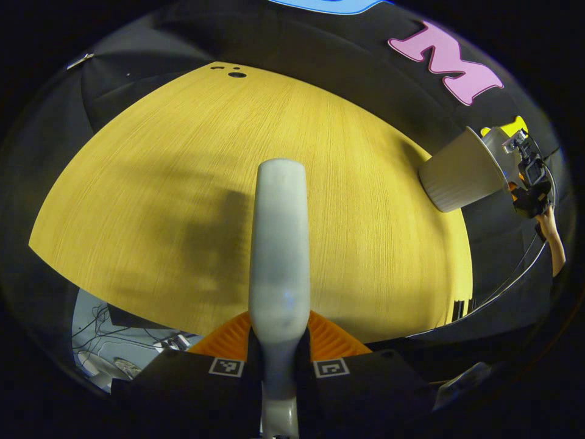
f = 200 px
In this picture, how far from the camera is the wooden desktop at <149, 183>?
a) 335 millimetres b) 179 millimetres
b) 179 millimetres
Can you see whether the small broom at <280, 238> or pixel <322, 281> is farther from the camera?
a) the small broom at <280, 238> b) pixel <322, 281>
b) pixel <322, 281>
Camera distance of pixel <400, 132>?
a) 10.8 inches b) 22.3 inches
b) 22.3 inches
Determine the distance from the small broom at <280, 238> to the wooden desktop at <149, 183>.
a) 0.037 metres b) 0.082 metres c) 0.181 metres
c) 0.181 metres
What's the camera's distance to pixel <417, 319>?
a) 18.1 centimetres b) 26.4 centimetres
b) 26.4 centimetres
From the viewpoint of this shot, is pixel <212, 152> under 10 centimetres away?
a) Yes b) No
b) No
